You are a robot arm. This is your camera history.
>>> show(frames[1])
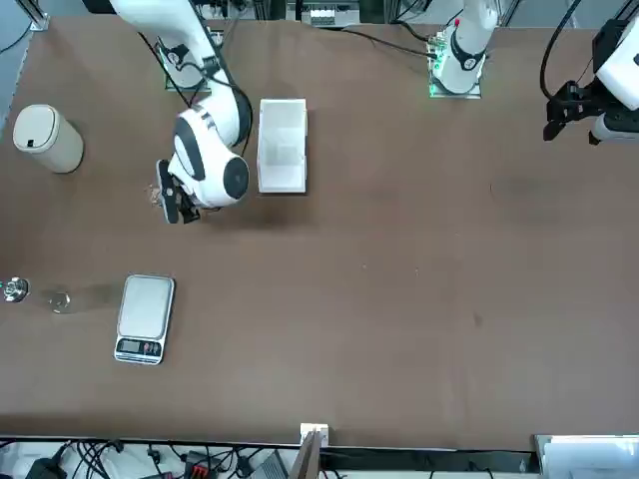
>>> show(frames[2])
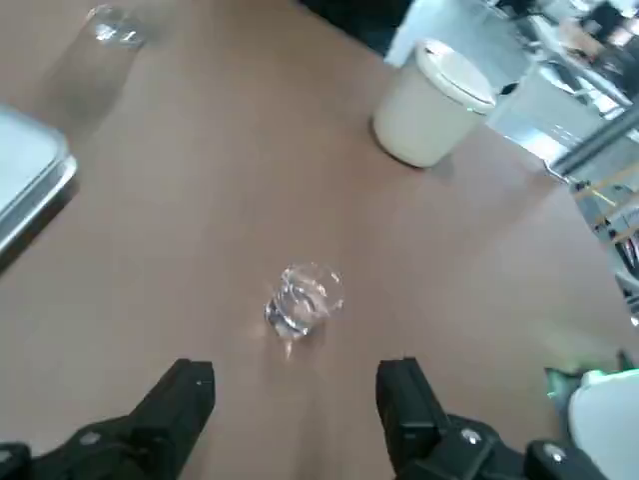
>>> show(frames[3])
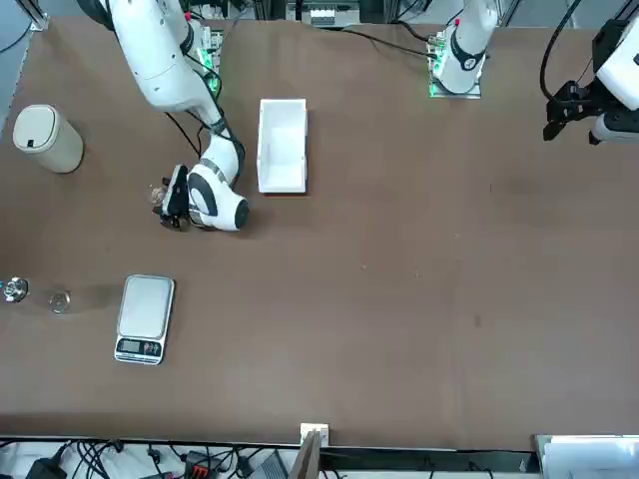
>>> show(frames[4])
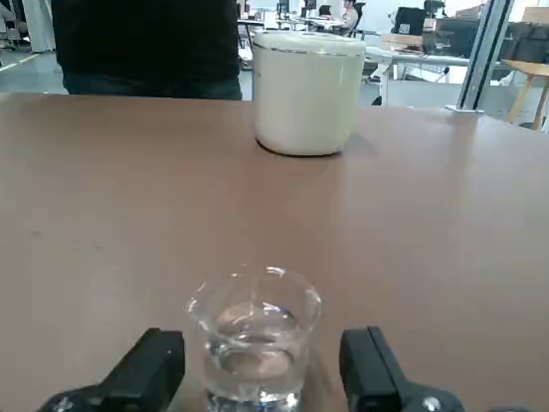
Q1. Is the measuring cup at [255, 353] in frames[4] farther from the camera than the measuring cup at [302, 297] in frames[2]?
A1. Nope.

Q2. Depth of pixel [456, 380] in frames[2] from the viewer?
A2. Around 15.9 inches.

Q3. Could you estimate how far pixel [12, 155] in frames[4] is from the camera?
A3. Around 16.8 inches.

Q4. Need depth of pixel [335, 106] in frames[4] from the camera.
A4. Around 18.1 inches.

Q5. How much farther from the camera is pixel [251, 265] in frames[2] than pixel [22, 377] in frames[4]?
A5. 7.1 inches.

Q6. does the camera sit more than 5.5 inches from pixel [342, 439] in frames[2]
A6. Yep.

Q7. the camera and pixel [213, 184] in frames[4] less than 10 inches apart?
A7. Nope.

